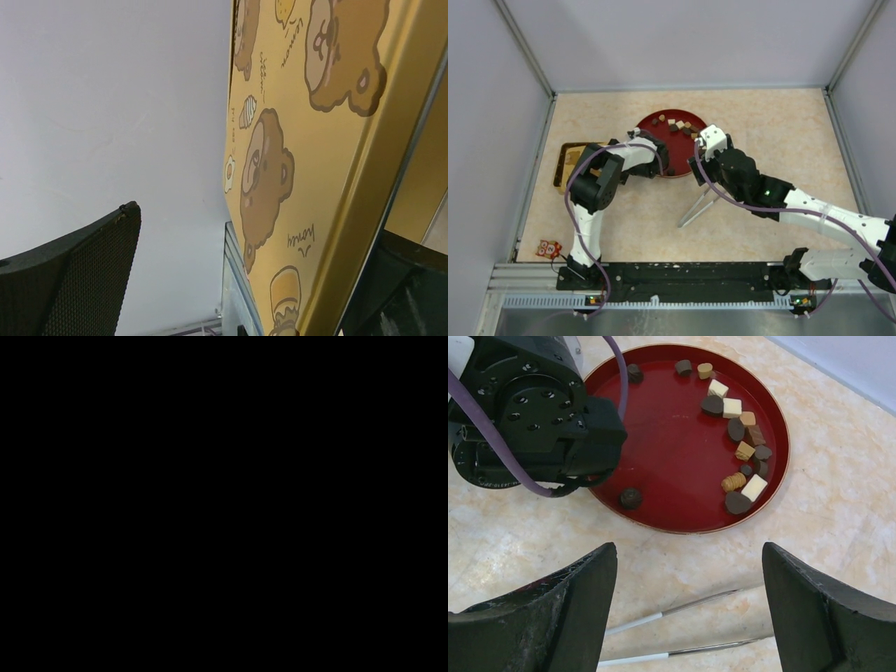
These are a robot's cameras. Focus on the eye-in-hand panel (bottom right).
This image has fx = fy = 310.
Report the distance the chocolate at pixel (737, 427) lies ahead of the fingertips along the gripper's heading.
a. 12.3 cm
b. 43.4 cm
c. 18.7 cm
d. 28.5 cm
d
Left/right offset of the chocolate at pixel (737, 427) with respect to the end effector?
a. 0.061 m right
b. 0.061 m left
a
